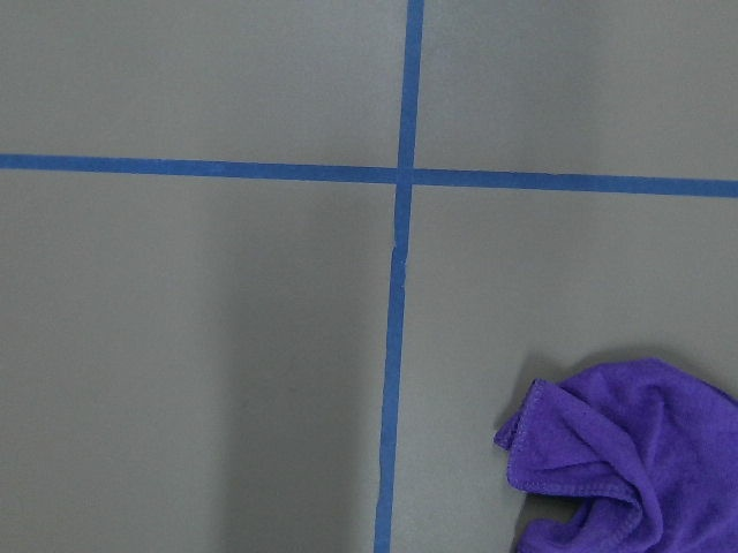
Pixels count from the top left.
Input: Judging from the image, how far is the blue tape at (398, 347) from the point at (494, 303), in mm? No need to be exact. Say it as you would aloud.
Output: Sixty-five millimetres.
Input: Tell me the distance between the camera and the blue tape at (398, 347). [mm] No need to be exact. Say it as you would aloud.
Output: Three hundred thirty-two millimetres.
Input: Along the viewing direction, how far away is the point at (494, 303), in mm? No need to be exact. Say it as you would aloud.
Output: Three hundred twenty-seven millimetres.
Input: Camera-to-point at (334, 368) range, in mm? No need to be exact. Say it as you would aloud.
Output: Three hundred thirty-six millimetres.
Input: What is the direct line distance between the point at (533, 247) and the point at (351, 107), in mm? No need to be exact. Say it as you would aloud.
Output: One hundred forty-two millimetres.
